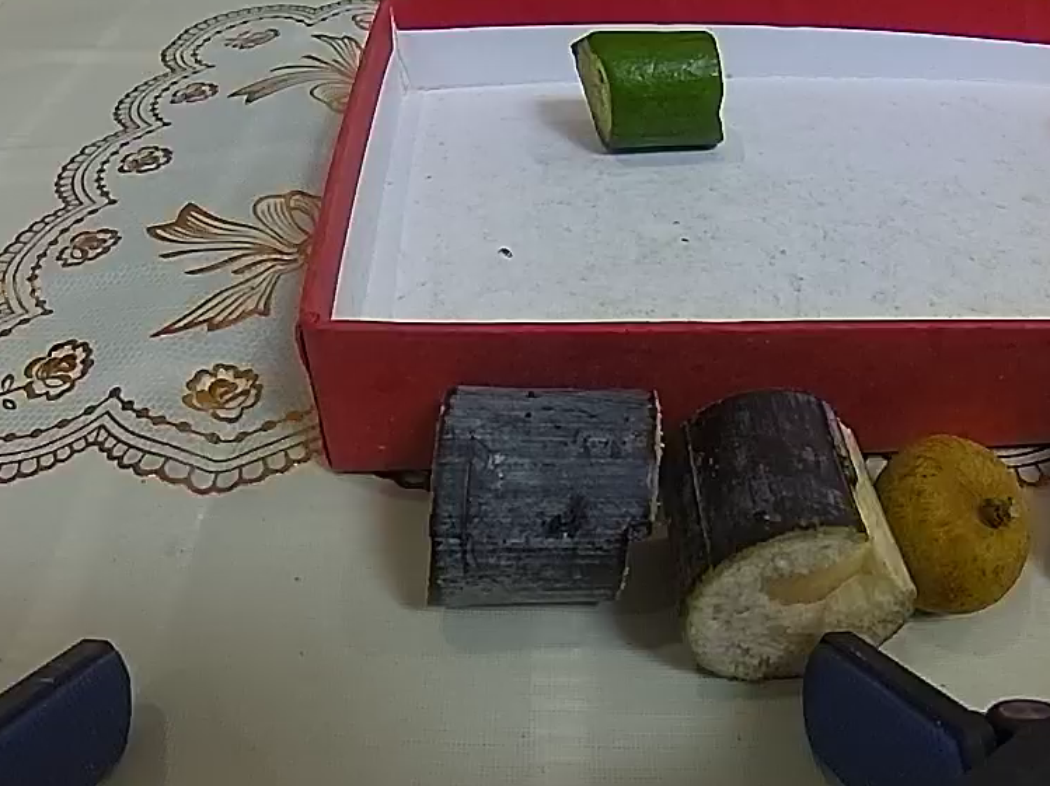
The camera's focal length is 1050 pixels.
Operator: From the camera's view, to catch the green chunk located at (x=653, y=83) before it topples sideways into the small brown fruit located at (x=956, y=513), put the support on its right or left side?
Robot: right
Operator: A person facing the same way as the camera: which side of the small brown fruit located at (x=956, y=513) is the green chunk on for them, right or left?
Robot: left
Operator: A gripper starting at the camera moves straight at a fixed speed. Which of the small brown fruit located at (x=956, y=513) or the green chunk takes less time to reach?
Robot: the small brown fruit
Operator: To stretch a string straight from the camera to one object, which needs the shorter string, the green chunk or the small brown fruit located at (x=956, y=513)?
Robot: the small brown fruit
